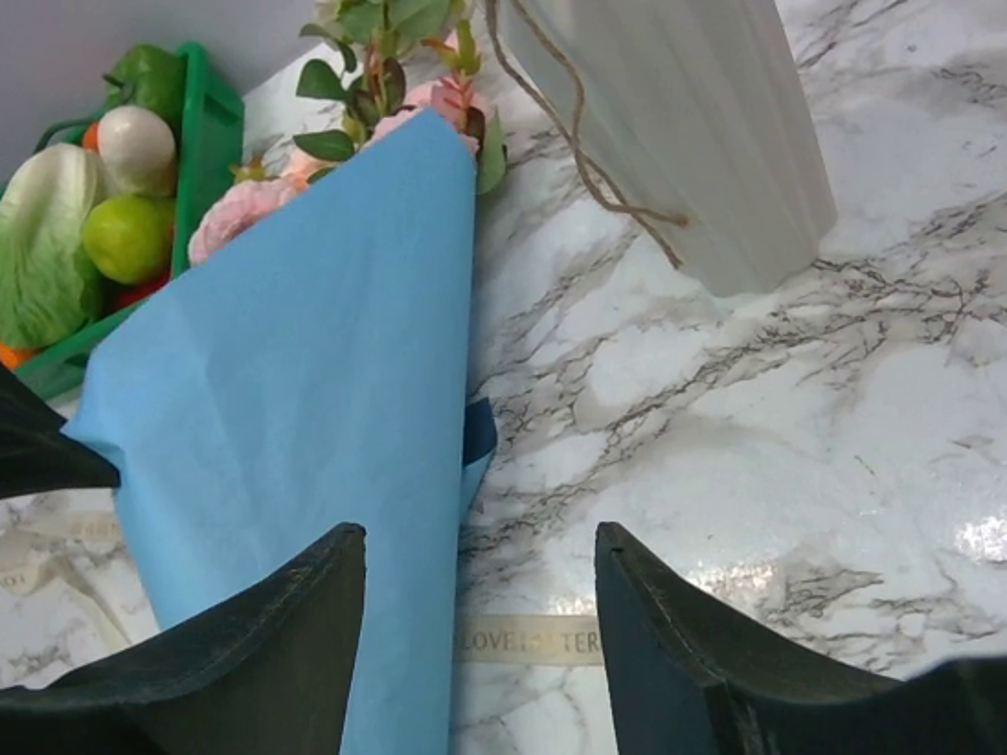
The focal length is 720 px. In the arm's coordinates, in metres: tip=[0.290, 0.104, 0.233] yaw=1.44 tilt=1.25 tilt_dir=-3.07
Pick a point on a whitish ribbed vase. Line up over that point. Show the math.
Whitish ribbed vase: pixel (699, 129)
Going straight down, the gripper lands at: (754, 613)
Offset right in the image ≈ 0.035 m (as if seen from straight overhead; perspective puts the point's pixel left of the landing spot)
Offset up in the image ≈ 0.150 m
Image right, in the arm's axes = (cos(yaw), sin(yaw)) = (cos(1.44), sin(1.44)) = (0.130, 0.991)
Image up, in the arm's axes = (-sin(yaw), cos(yaw)) = (-0.991, 0.130)
Move = offset right × image right + offset up × image up = 0.035 × (0.130, 0.991) + 0.150 × (-0.991, 0.130) = (-0.144, 0.054) m
Goal = tip + move = (0.290, 0.104) + (-0.144, 0.054) = (0.146, 0.158) m
Distance to move = √((-0.144)² + 0.054²) = 0.154 m
Lined up before moving (within 0.02 m)? 0.154 ≥ 0.02, so no
